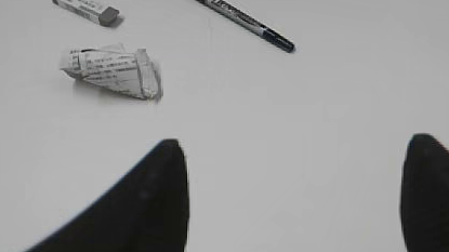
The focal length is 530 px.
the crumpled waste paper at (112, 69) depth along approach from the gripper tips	25 centimeters
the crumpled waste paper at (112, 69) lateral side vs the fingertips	left
